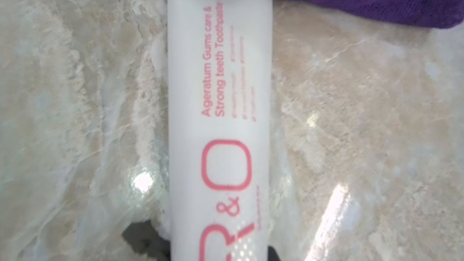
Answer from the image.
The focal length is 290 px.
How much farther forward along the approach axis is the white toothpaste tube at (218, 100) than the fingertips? Close to 19 millimetres.
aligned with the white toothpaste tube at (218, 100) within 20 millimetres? No.
